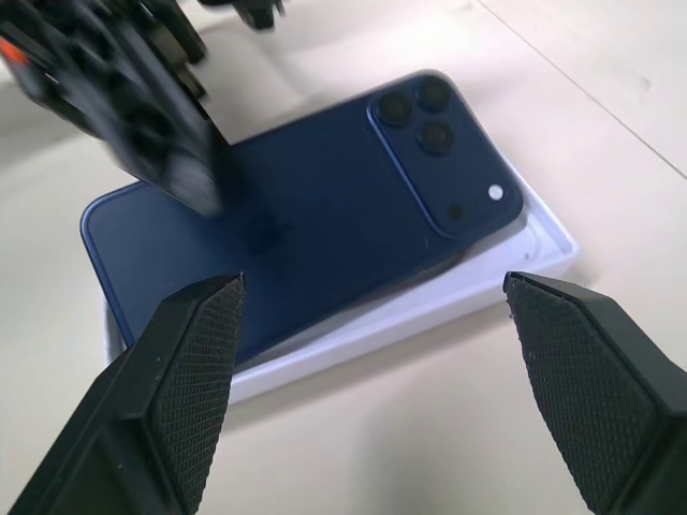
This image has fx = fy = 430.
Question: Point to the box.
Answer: (536, 249)

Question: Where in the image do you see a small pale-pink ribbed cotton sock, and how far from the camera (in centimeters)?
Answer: I can't tell, because I don't see any small pale-pink ribbed cotton sock.

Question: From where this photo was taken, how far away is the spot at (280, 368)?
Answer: Depth: 14.4 cm.

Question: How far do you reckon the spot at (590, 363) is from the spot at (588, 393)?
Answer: Close to 0.5 cm.

